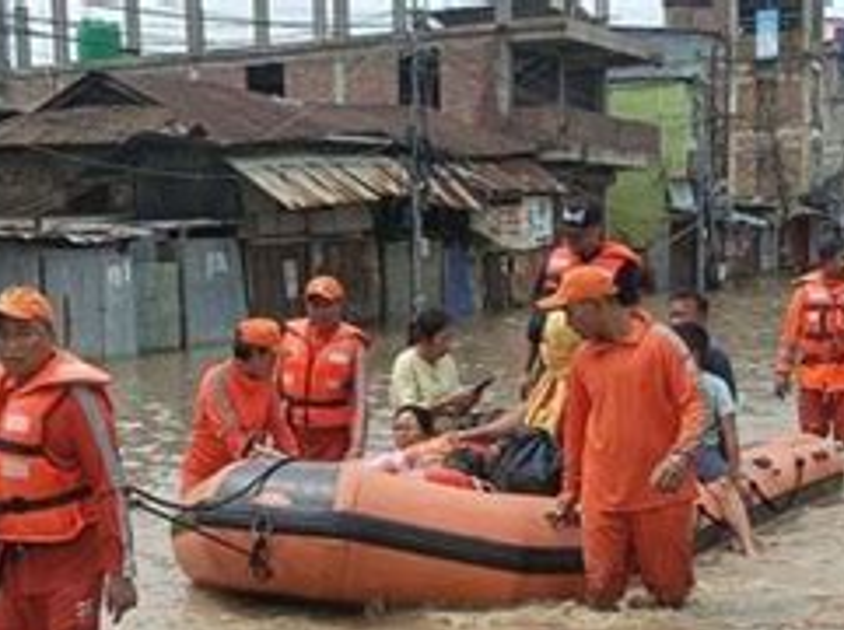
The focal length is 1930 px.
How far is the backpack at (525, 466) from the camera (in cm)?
885.9
